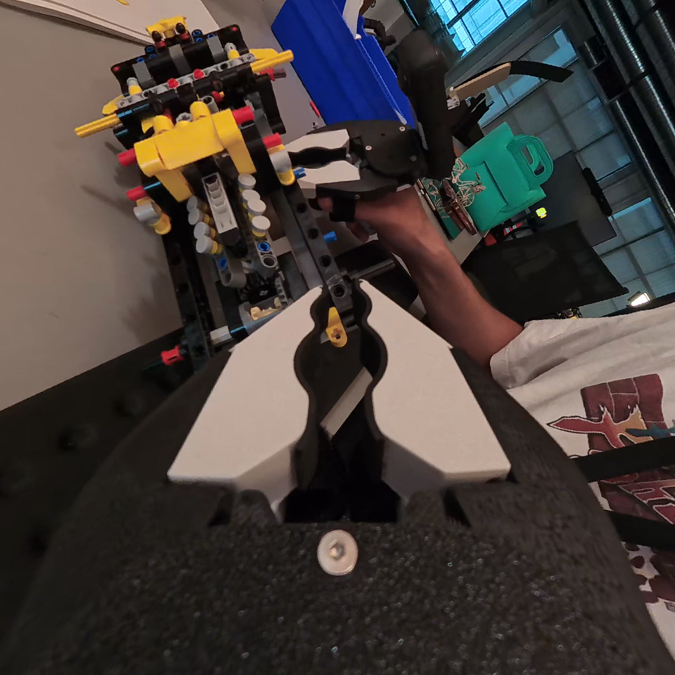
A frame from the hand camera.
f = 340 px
Depth reading at pixel (x=207, y=366)?
Answer:
About 3.6 inches.
How distant is pixel (x=674, y=169) from pixel (x=666, y=550)?
Answer:
It's about 253.8 inches.
Along the viewing direction, how far away is pixel (x=23, y=239)?
Answer:
It's about 6.5 inches away.
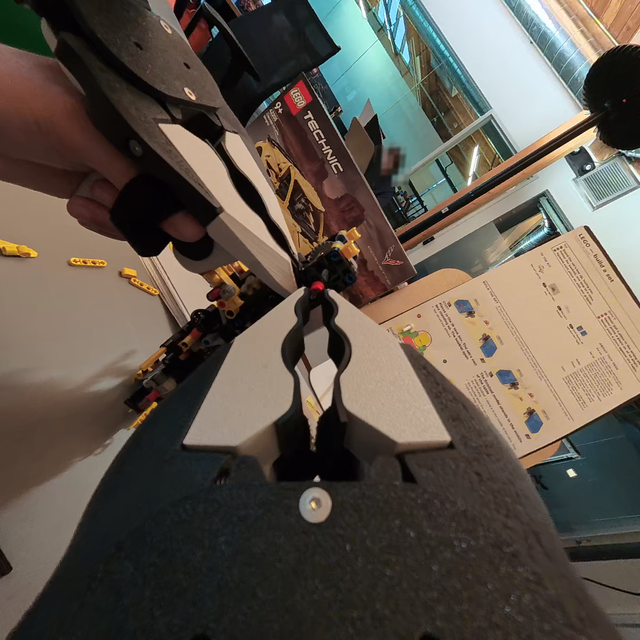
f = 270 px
Depth reading at pixel (x=485, y=437)?
Answer:
About 2.6 inches.
How distant is pixel (x=436, y=55) from pixel (x=589, y=321)?
Answer:
It's about 188.4 inches.
Along the viewing direction, how far away is pixel (x=300, y=610)?
Answer:
It's about 1.5 inches away.
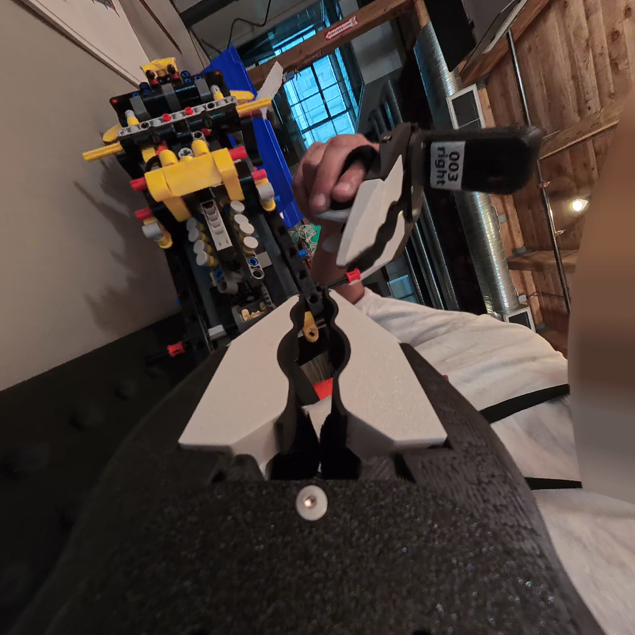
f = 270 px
Depth reading at pixel (x=371, y=251)?
Answer:
About 7.2 inches.
How distant is pixel (x=371, y=251) from pixel (x=89, y=257)?
Answer:
It's about 6.9 inches.
Along the viewing direction, how far away is pixel (x=600, y=508)?
Answer:
It's about 8.3 inches away.
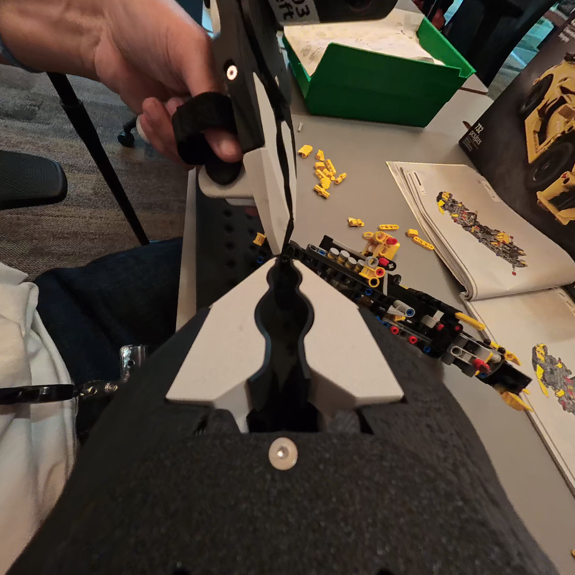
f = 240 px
Depth reading at pixel (x=215, y=433)?
Answer:
About 2.2 inches.
How distant is pixel (x=132, y=238) from pixel (x=446, y=244)?
Answer:
It's about 43.8 inches.
Along the viewing direction, how far away is pixel (x=316, y=131)?
Answer:
It's about 16.4 inches away.
